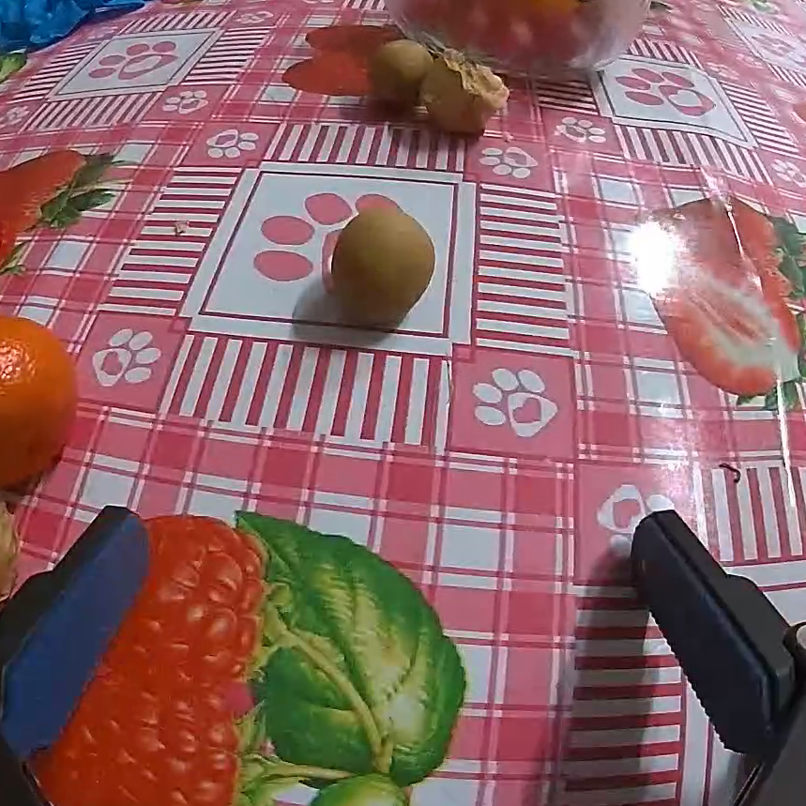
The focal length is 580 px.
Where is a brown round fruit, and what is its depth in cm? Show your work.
Position in the image: (384, 253)
Edge pixels: (343, 308), (416, 221)
Span in the image = √((416 − 343)² + (308 − 221)²) = 114 px
True span ≈ 2.7 cm
Depth = focal length × true span / span in the image = 580 × 2.7 / 114 = 13.7 cm
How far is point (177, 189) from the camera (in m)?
0.18
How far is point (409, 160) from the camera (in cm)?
18.6
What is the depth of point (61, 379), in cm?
11.3
